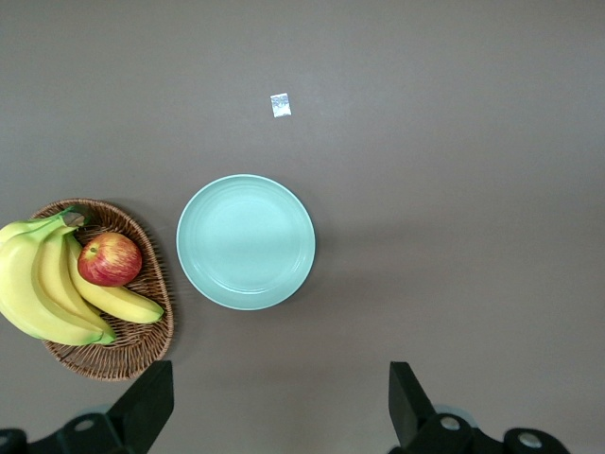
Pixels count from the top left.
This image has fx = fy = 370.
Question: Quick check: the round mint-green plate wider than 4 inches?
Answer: yep

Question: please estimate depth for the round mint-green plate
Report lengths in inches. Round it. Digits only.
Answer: 21

